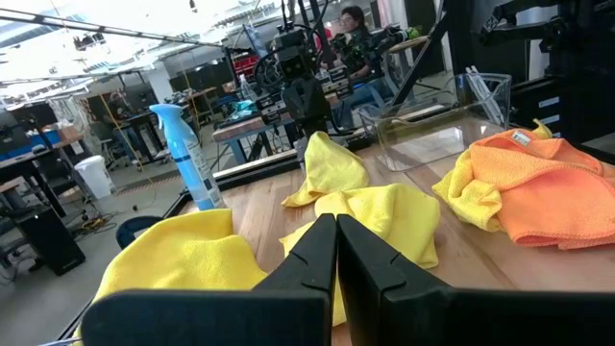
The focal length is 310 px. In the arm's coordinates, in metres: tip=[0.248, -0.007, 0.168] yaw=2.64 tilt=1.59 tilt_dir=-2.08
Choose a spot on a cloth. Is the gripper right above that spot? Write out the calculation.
Cloth: at (526, 186)
Where the gripper would land: below the image
Error right in the image ≈ 0.189 m
Error up in the image ≈ 0.210 m
Image right, in the arm's axes = (cos(yaw), sin(yaw)) = (cos(2.64), sin(2.64)) = (-0.877, 0.481)
Image up, in the arm's axes = (-sin(yaw), cos(yaw)) = (-0.481, -0.877)
Move = error right · image right + error up · image up = 0.189 · (-0.877, 0.481) + 0.210 · (-0.481, -0.877) = (-0.267, -0.093) m
New position = tip + move = (0.248, -0.007) + (-0.267, -0.093) = (-0.019, -0.100) m
Distance to move = √((-0.267)² + (-0.093)²) = 0.283 m
Lined up (within 0.02 m)? 0.283 ≥ 0.02, so no
